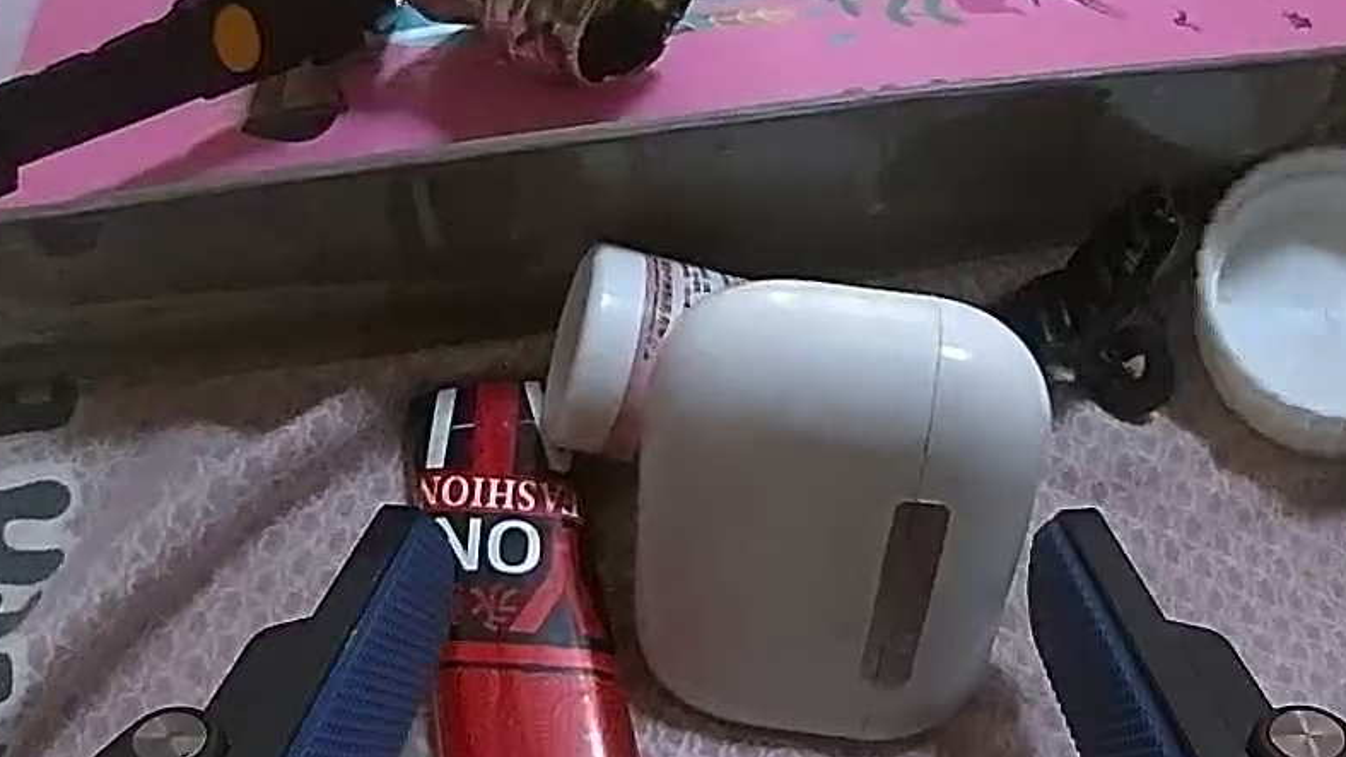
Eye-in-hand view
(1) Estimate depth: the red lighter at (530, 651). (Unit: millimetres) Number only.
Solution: 119
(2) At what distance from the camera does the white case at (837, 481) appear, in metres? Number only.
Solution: 0.105
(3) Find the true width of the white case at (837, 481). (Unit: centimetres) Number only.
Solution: 4.3
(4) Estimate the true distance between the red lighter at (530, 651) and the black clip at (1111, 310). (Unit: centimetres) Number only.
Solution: 9.4
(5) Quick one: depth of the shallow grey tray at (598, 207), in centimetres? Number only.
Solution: 13.3
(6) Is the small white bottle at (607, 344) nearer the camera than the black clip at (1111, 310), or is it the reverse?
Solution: small white bottle
